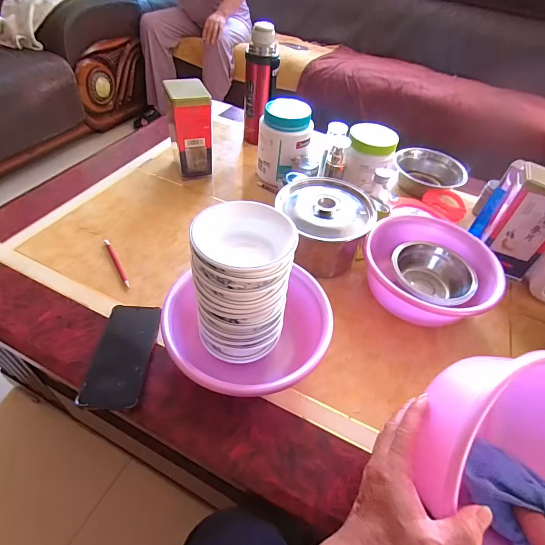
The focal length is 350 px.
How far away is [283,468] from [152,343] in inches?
9.68

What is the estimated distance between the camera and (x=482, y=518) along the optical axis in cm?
27.9

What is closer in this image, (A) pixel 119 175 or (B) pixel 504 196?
(B) pixel 504 196

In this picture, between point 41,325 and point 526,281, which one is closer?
point 41,325

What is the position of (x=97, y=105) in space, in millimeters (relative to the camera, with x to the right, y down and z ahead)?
(-959, -911, 1905)

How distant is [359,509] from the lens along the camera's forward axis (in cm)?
32.0

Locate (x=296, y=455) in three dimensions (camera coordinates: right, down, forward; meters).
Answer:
(0.030, 0.226, 0.431)

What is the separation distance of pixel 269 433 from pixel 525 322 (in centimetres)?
50.4

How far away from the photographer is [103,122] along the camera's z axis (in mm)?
1963

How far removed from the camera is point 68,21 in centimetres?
170.8

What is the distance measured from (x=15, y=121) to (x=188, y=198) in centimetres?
121.0

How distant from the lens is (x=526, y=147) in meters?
1.62

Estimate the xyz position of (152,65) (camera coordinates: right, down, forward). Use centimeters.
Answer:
(-70.3, -121.9, 205.0)

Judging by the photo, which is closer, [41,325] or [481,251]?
[41,325]

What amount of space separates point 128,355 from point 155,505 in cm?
59.3

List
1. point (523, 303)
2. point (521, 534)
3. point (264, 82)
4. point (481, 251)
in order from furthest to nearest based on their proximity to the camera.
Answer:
point (264, 82)
point (523, 303)
point (481, 251)
point (521, 534)

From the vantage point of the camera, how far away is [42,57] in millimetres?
1639

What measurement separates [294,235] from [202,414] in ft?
0.88

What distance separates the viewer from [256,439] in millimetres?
439

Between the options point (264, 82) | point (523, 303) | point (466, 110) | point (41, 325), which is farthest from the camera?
point (466, 110)

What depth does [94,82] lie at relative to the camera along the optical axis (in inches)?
72.69

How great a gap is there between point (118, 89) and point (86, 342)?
1.96m

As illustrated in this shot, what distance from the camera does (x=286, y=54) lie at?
6.819 ft
